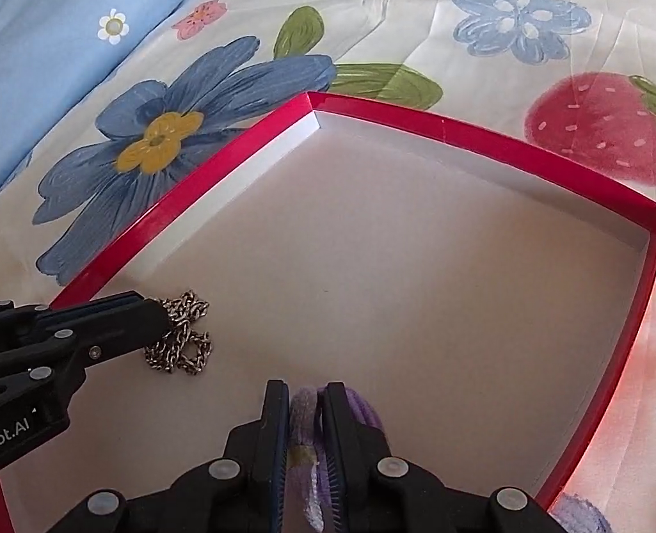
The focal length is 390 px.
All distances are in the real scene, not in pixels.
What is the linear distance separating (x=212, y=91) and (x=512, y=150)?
0.832ft

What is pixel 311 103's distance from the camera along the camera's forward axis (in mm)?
238

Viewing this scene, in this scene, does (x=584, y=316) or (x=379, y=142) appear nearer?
(x=584, y=316)

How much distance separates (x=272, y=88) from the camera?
278mm

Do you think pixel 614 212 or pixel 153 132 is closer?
pixel 614 212

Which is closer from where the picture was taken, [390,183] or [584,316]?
[584,316]

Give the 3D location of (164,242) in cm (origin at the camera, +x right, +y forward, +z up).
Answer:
(-9.0, 20.5, 1.4)

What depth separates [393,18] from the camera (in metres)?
0.283

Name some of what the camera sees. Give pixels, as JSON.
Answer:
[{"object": "purple fabric hair tie", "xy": [308, 427]}]

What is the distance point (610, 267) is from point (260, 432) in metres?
0.146

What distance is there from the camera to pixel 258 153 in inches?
8.96

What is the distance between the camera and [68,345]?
106mm

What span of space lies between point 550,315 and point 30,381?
0.174 meters

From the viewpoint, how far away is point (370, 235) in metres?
0.180

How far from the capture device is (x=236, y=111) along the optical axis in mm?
275

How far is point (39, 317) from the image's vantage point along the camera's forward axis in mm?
125

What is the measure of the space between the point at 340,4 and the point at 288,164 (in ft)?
0.675

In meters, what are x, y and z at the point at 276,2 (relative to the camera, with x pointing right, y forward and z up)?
(-0.049, 0.354, 0.286)
